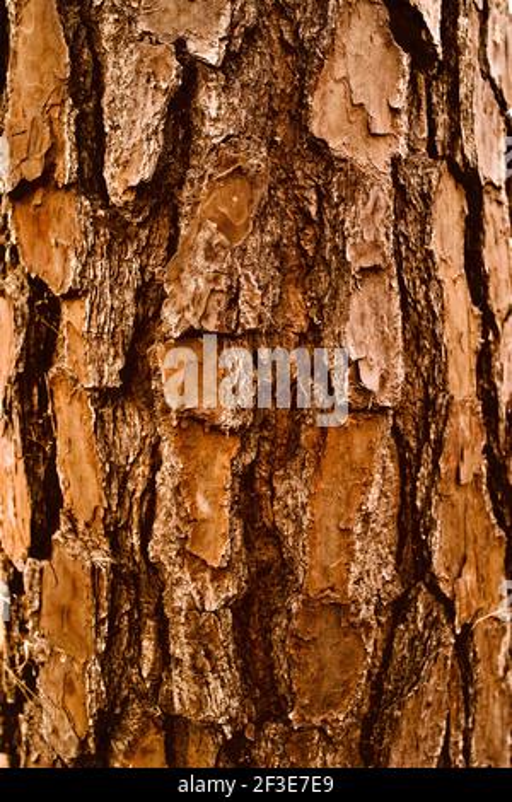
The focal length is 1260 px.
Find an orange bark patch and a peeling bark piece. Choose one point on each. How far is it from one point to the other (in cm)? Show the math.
Orange bark patch: pixel (340, 504), depth ~ 57.2 cm
Peeling bark piece: pixel (456, 287), depth ~ 59.4 cm
Gap in the image plane ~ 11.5 cm
Depth gap = 59.4 - 57.2 = 2.2 cm
Distance = sqrt(gap in the image plane**2 + depth gap**2) = sqrt(11.5**2 + 2.2**2) = 11.7 cm
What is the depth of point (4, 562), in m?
0.626
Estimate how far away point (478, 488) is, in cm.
60.7
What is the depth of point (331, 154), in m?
0.564
